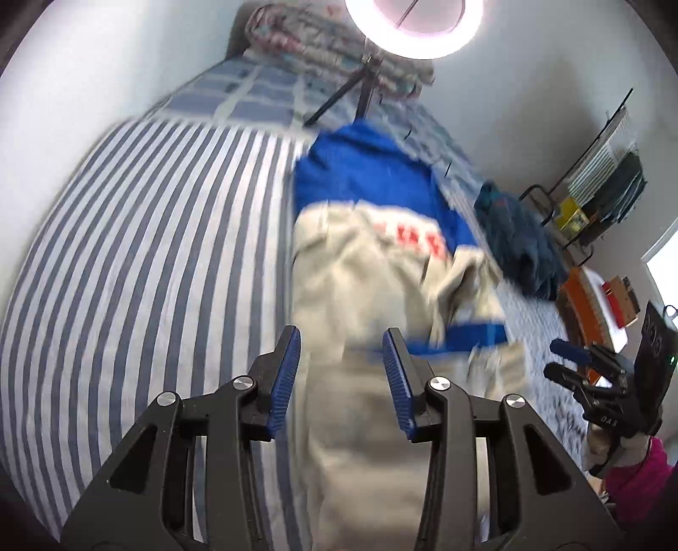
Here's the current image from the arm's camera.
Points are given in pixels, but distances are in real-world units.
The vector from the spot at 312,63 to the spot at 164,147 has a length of 73.0 cm.
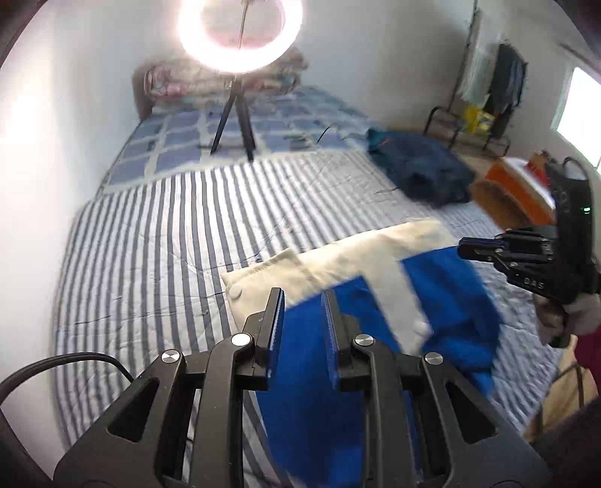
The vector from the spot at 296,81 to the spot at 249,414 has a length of 119.1 cm.
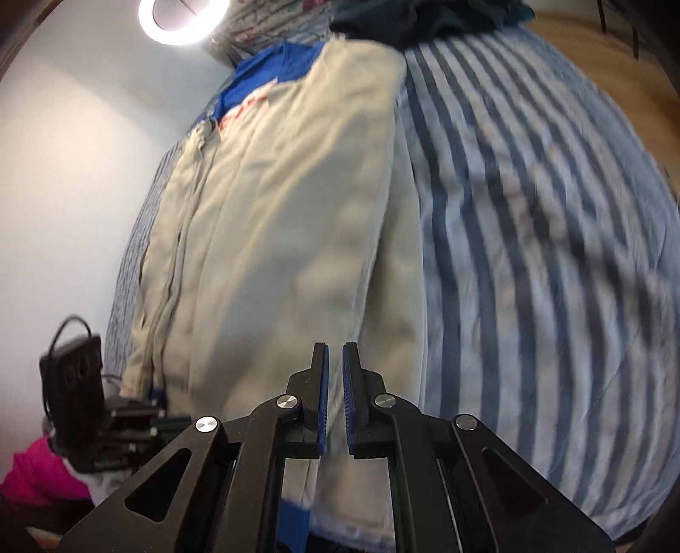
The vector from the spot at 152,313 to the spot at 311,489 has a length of 30.3 cm.
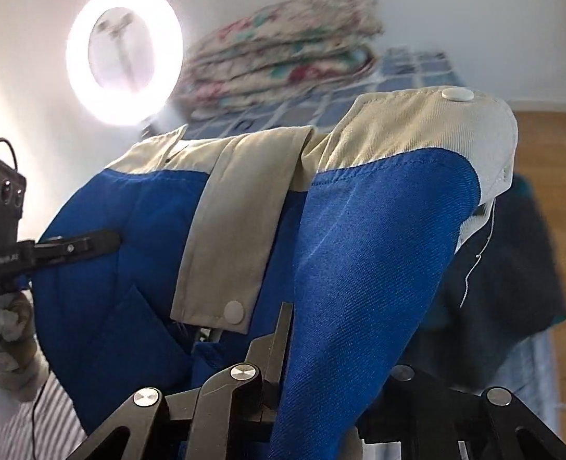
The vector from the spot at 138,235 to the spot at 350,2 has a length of 95.9 cm.
